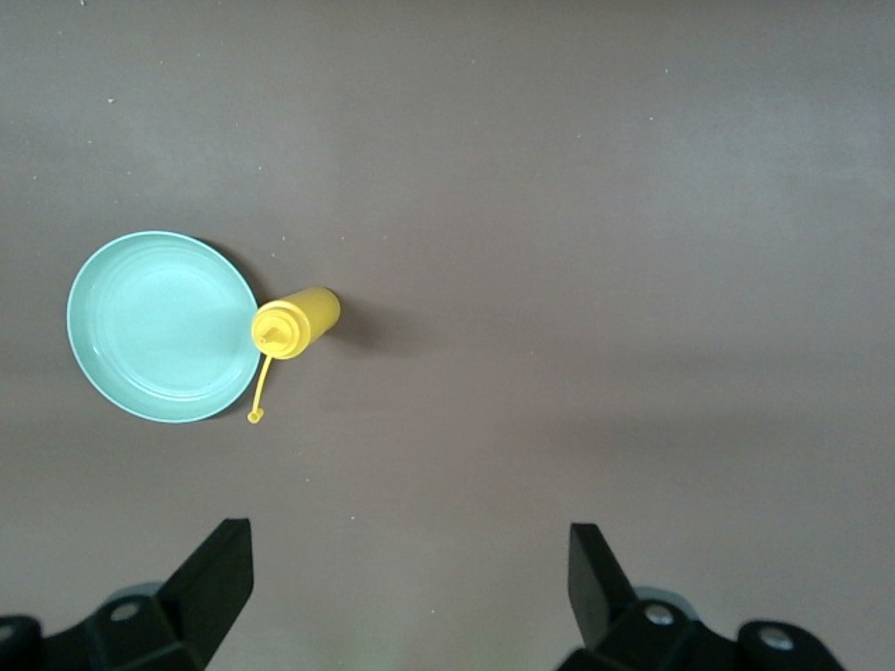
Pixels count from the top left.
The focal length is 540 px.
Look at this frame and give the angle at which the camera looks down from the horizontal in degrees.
Approximately 79 deg.

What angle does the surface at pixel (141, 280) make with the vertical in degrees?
Approximately 84 deg.

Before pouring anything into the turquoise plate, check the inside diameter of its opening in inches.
Approximately 7 inches.

